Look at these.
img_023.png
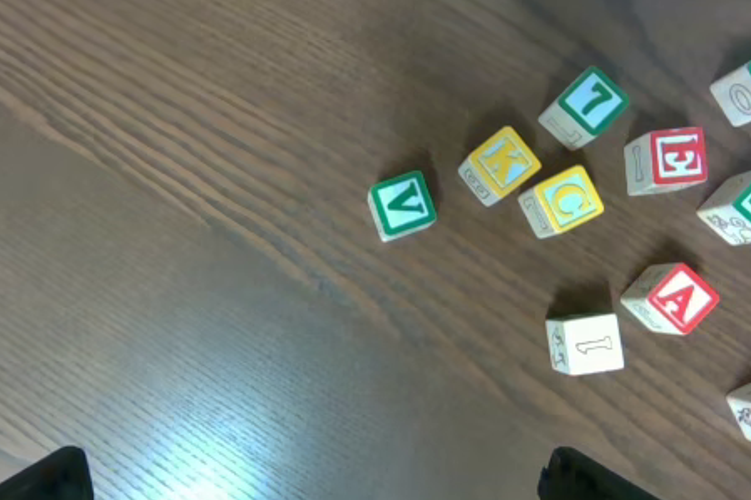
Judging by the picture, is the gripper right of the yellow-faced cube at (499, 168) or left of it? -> left
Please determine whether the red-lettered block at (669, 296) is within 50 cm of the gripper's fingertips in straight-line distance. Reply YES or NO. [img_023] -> YES
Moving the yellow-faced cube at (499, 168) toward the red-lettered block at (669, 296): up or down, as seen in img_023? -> down
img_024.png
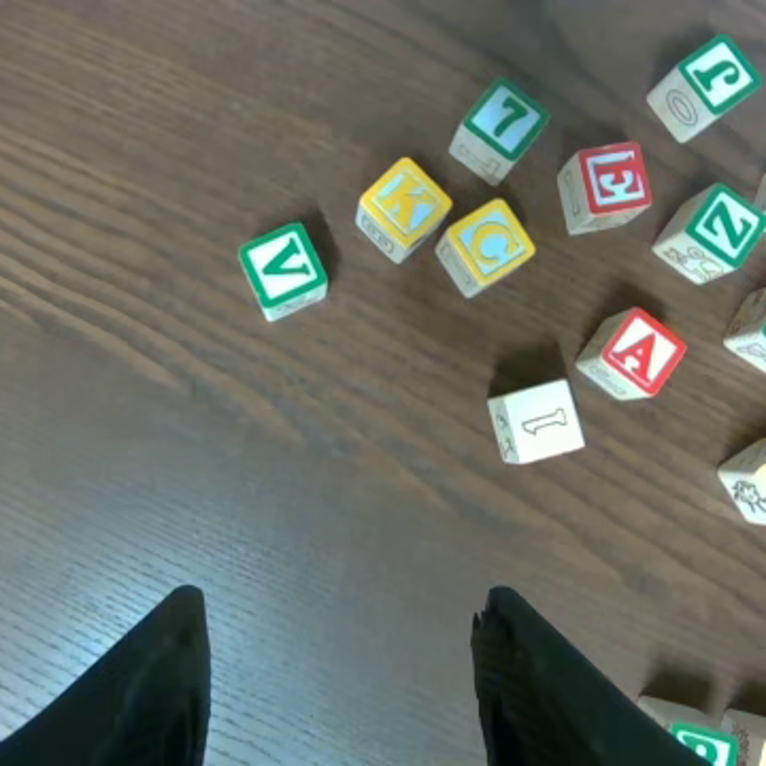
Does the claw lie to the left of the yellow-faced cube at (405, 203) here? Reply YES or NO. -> YES
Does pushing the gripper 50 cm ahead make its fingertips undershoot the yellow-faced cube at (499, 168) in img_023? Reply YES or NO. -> NO
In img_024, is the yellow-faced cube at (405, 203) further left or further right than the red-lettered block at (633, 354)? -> left
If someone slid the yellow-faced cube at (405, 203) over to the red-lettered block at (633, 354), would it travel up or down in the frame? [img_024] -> down
